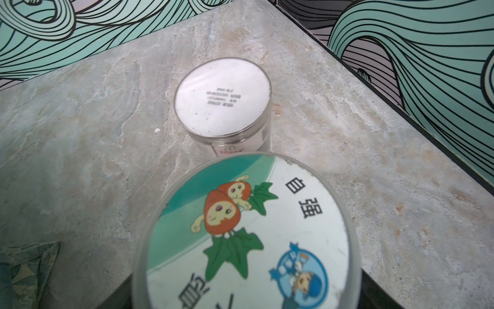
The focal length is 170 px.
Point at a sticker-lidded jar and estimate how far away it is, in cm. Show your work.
Pixel: (248, 229)
Edges: (145, 230), (354, 230)
Size in the image = 354 - 145 = 209 px
Physical size: about 8.1 cm
Depth = focal length * physical size / size in the image = 170 * 8.1 / 209 = 6.6 cm
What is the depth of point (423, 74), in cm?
24.8
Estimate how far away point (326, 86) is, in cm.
28.4
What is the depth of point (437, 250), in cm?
17.6
